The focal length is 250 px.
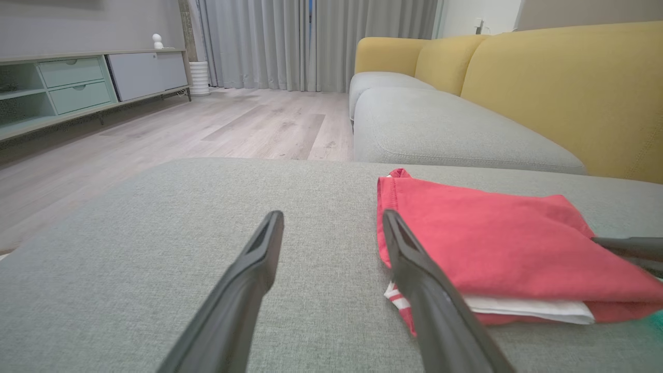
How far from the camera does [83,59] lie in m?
1.469

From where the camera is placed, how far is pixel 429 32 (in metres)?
3.058

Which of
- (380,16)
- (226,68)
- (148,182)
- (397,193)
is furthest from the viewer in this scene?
(226,68)

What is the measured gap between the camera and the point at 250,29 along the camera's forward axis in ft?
10.377

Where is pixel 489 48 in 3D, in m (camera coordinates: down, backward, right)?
(-0.729, -1.210, 0.772)

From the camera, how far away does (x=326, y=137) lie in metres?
1.724

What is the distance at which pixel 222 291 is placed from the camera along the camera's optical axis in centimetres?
6.5

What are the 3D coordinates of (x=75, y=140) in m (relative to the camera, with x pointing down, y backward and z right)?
(-0.362, -1.522, -1.613)

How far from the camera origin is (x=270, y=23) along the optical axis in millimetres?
3116

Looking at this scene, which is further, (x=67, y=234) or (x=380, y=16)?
(x=380, y=16)

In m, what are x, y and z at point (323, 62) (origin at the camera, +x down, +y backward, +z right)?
(-1.769, -3.308, -0.102)

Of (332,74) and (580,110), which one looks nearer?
(580,110)

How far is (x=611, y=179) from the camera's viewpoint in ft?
1.411

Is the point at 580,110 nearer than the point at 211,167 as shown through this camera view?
No

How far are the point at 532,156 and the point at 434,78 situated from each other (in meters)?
1.545

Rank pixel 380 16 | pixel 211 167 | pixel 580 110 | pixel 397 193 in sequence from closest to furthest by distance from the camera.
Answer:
pixel 397 193 → pixel 211 167 → pixel 580 110 → pixel 380 16

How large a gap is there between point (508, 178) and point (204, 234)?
42.7 cm

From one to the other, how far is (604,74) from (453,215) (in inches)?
30.69

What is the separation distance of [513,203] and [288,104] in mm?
2657

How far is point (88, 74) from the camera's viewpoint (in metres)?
1.509

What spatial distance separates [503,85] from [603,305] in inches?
45.68

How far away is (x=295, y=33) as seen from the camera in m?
3.150

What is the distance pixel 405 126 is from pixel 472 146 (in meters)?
0.184
